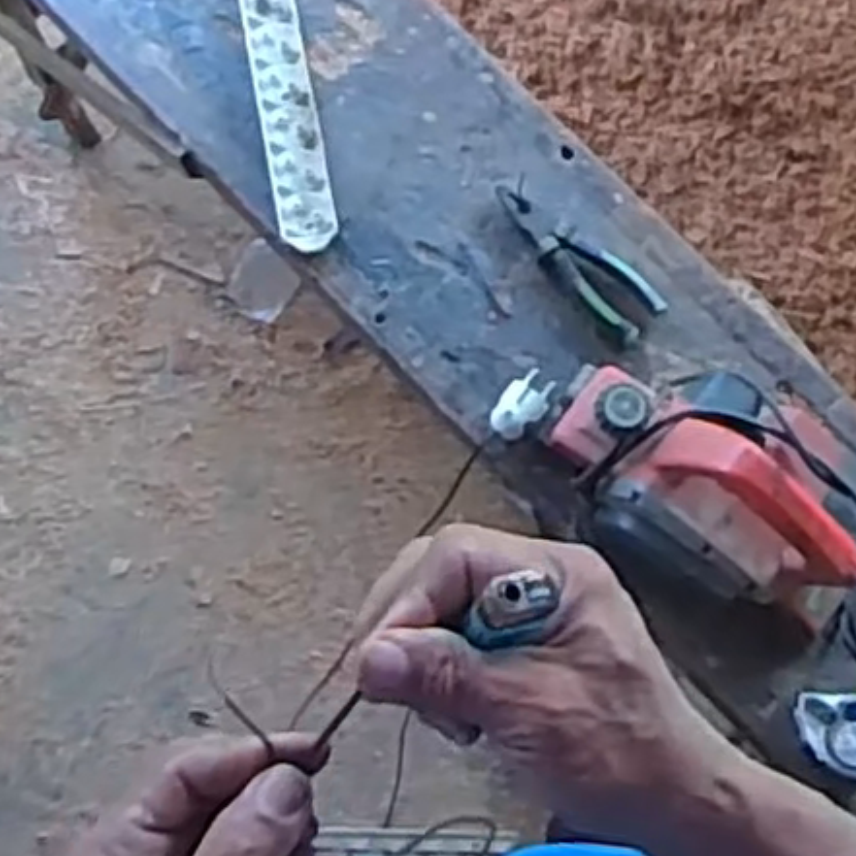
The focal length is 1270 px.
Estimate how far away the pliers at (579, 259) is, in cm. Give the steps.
Opposite edges: (499, 185), (647, 333)
Actual size parallel to the image plane ≈ 17.9 cm
Apparent size = √((647 - 499)² + (333 - 185)²) = 209 px
Depth = focal length · actual size / apparent size = 1270 · 17.9 / 209 = 108.8 cm
